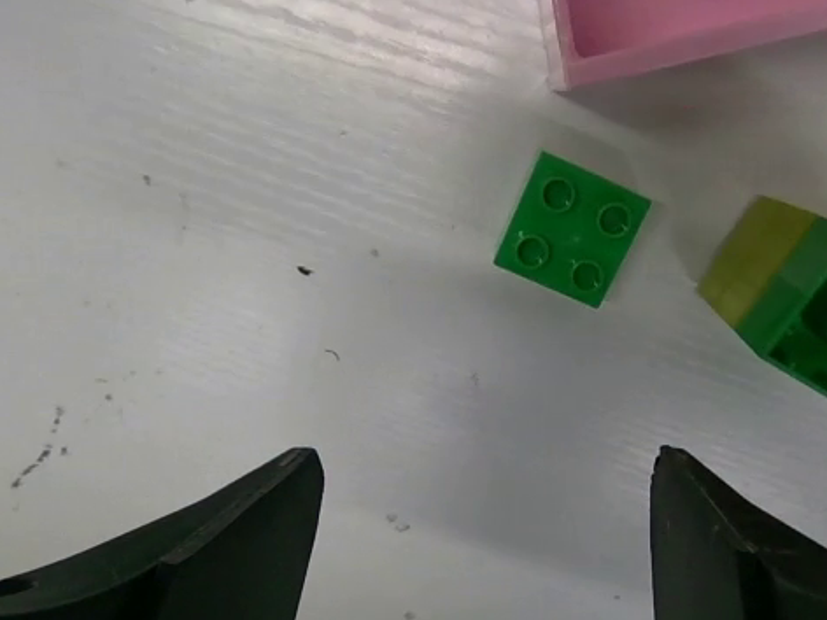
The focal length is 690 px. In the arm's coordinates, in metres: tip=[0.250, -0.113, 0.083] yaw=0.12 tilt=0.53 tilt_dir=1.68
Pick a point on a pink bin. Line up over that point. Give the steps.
Pink bin: pixel (617, 18)
Going straight down, the gripper lands at: (467, 368)
Gap right in the image ≈ 0.040 m
Gap up in the image ≈ 0.097 m
Image right, in the arm's axes = (cos(yaw), sin(yaw)) = (cos(0.12), sin(0.12)) = (0.993, 0.120)
Image up, in the arm's axes = (-sin(yaw), cos(yaw)) = (-0.120, 0.993)
Move = gap right × image right + gap up × image up = 0.040 × (0.993, 0.120) + 0.097 × (-0.120, 0.993) = (0.028, 0.101) m
New position = tip + move = (0.250, -0.113) + (0.028, 0.101) = (0.278, -0.012) m
Distance to move = √(0.028² + 0.101²) = 0.105 m
Lined up before moving (within 0.02 m)? 0.105 ≥ 0.02, so no
